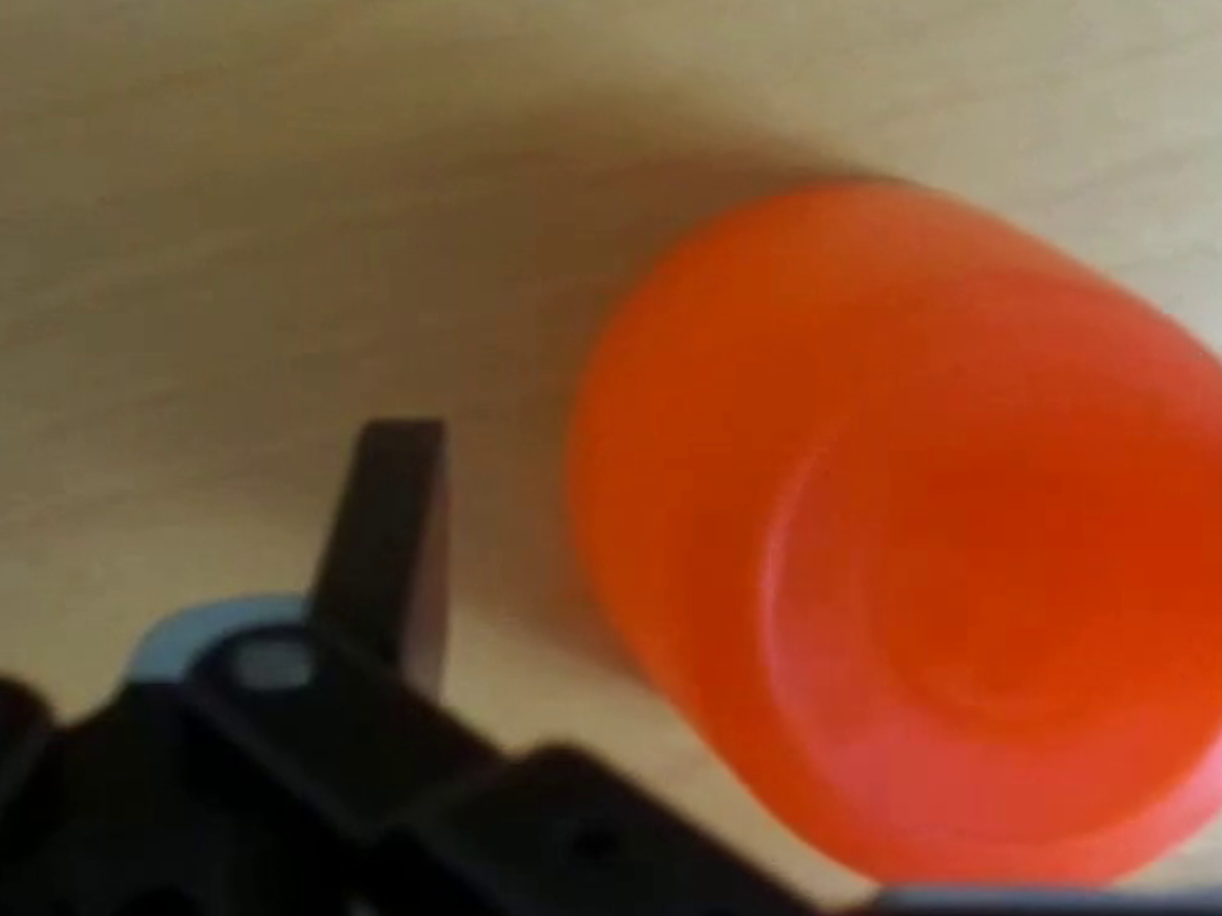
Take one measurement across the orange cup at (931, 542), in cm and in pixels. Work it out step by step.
Real span ≈ 5.6 cm
Opposite edges: (712, 746), (1172, 320)
Span in pixels = √((1172 - 712)² + (746 - 320)²) = 627 px
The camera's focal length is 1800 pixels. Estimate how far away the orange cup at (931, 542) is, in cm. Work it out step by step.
Distance = focal length · real span / span in pixels = 1800 · 5.6 / 627 = 16.1 cm
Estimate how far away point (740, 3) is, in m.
0.235
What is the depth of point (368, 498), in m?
0.139
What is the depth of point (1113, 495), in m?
0.153
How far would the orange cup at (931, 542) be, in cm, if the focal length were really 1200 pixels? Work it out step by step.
Distance = focal length · real span / span in pixels = 1200 · 5.6 / 627 = 10.7 cm
